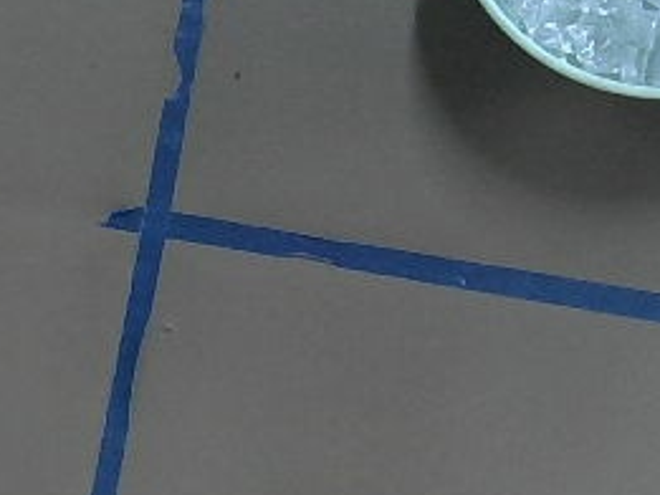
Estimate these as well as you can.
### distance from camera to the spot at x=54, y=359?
42.6 cm

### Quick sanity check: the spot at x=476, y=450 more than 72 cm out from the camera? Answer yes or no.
no

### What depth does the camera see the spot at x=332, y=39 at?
42.1 cm

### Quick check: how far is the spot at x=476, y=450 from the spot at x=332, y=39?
15.4 cm

